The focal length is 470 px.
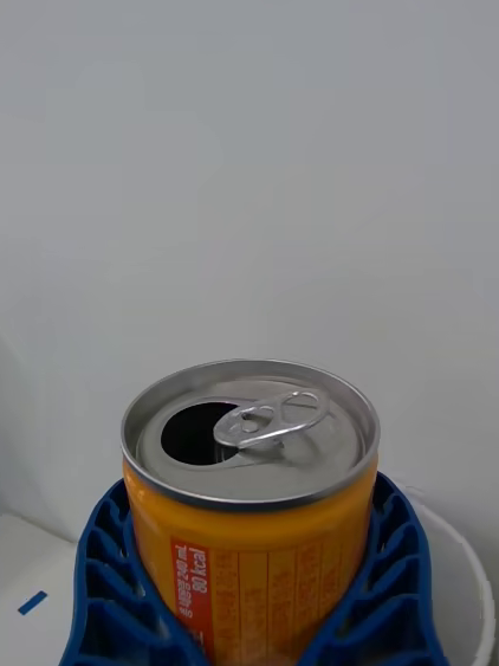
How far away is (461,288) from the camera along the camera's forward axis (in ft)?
0.994

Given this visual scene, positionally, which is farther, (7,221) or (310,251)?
(7,221)

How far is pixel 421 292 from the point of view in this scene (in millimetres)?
319

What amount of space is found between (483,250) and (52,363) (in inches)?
20.77

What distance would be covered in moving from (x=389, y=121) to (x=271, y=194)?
10.2cm

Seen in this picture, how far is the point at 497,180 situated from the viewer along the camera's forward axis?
0.943 ft

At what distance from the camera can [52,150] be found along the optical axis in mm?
493

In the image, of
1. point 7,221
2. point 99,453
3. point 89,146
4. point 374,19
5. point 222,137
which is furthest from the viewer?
point 99,453

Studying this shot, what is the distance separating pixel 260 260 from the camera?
0.387 metres

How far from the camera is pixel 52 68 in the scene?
462mm

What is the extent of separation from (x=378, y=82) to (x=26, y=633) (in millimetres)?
718

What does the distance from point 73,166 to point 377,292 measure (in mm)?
345

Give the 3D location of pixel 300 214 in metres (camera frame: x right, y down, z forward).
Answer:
(0.040, -0.092, 0.358)

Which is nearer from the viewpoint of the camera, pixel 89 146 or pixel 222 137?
pixel 222 137

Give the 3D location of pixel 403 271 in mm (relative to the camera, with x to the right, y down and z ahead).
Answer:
(108, -43, 323)

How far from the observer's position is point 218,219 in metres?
0.400

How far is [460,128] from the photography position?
0.292 metres

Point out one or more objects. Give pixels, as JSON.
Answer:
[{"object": "can", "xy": [251, 505]}]
